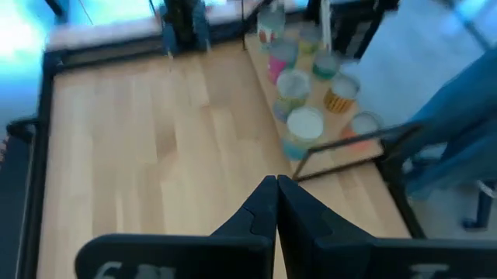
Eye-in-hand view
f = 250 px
- Approach-axis distance from fingertips to the cans located at column 305, row 122, please. (in cm)
- 32.8 centimetres
- so is the cans located at column 305, row 122 left of the tool tip or what
True or false?
- false
